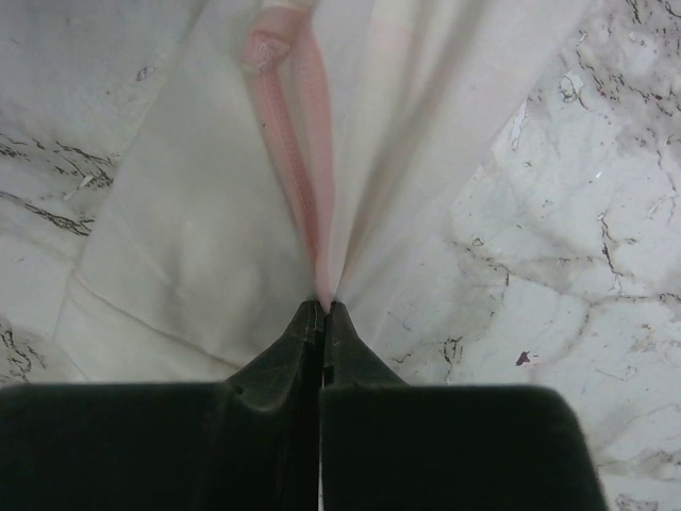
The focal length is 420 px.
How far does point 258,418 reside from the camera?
0.138 ft

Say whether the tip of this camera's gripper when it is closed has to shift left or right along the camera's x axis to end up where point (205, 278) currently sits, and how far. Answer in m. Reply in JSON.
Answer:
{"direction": "left", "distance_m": 0.041}

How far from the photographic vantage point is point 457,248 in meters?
0.148

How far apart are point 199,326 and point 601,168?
5.96 inches

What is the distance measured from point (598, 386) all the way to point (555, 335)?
0.041 metres

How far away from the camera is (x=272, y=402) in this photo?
0.205 feet

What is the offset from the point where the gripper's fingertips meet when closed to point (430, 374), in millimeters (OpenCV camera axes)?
(42, 28, 23)

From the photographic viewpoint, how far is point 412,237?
145 mm

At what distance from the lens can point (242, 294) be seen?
0.481 feet

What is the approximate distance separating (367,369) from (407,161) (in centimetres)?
7.4

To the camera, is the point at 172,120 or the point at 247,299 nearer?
the point at 172,120

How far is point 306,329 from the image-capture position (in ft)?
0.369

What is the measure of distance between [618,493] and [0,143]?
310mm

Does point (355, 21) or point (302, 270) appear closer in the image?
point (355, 21)

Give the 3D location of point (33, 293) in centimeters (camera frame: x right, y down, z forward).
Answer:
(-10.5, 1.2, 13.9)

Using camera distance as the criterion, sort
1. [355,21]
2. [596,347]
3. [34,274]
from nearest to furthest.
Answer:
[355,21], [34,274], [596,347]

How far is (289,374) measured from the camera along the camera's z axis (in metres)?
0.082

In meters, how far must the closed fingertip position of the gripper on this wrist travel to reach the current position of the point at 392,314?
0.025

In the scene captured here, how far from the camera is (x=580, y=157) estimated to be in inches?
5.47

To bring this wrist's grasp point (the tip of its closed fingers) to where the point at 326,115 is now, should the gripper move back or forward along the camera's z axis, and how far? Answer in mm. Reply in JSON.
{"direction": "back", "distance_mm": 25}

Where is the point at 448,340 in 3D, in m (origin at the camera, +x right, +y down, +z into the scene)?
(0.041, 0.032, 0.165)

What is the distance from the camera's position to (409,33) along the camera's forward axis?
0.119 meters

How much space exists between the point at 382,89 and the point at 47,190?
0.106 m

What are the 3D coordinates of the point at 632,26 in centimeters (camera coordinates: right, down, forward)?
(8.6, -6.9, 12.3)

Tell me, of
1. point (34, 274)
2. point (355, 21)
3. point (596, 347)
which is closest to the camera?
point (355, 21)

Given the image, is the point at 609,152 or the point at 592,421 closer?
the point at 609,152

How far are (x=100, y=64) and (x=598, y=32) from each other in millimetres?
144
